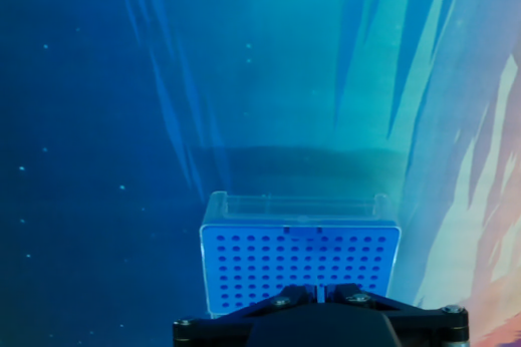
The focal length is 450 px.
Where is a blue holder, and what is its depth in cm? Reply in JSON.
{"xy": [279, 242], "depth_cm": 28.1}
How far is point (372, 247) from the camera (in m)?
0.290
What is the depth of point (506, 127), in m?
0.283
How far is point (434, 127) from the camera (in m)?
0.280
